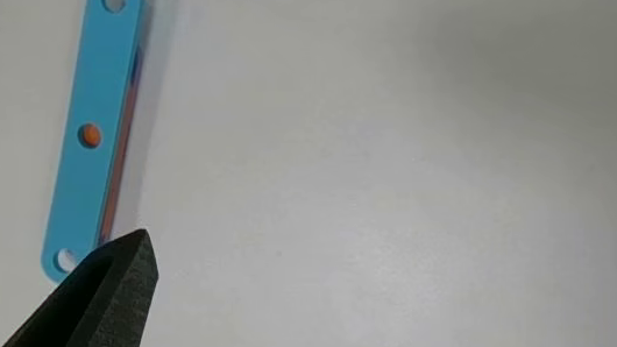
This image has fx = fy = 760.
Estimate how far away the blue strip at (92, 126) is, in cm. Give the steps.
True size ≈ 2.1 cm
Opposite edges: (67, 122), (123, 132)
Apparent size = √((123 - 67)² + (132 - 122)²) = 57 px
Distance from the camera = focal length × true size / apparent size = 760 × 2.1 / 57 = 28.0 cm
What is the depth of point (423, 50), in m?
0.266
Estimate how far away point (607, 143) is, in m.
0.264
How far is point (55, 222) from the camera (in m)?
0.290
